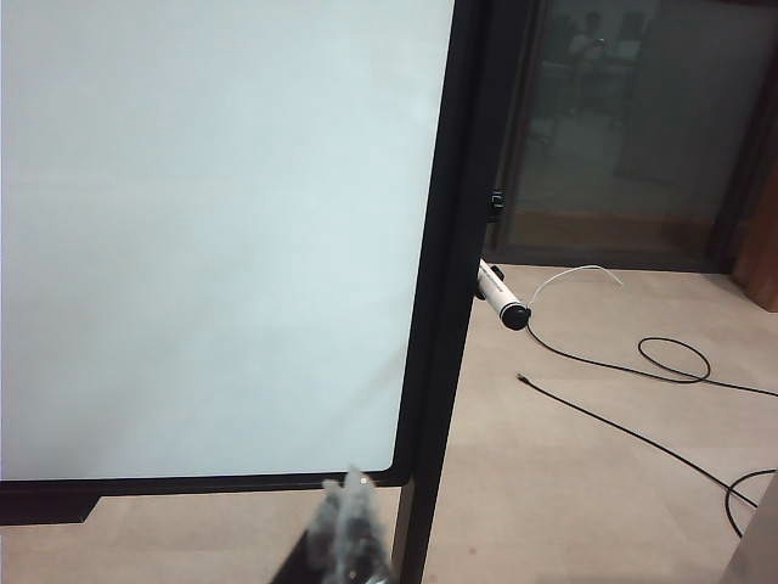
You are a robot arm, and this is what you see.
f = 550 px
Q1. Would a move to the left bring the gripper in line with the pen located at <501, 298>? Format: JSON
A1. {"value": false}

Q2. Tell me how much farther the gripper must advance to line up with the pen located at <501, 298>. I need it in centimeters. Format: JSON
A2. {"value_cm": 21.0}

